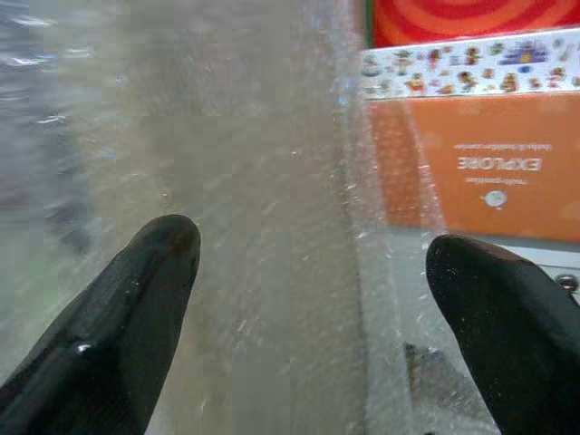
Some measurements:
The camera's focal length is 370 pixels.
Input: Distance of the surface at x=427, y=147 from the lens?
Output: 334 mm
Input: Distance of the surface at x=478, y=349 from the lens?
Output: 80 mm
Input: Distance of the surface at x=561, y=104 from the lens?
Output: 304 mm
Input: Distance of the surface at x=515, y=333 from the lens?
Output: 67 mm
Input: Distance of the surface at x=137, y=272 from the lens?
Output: 68 mm
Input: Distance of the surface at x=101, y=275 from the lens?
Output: 69 mm
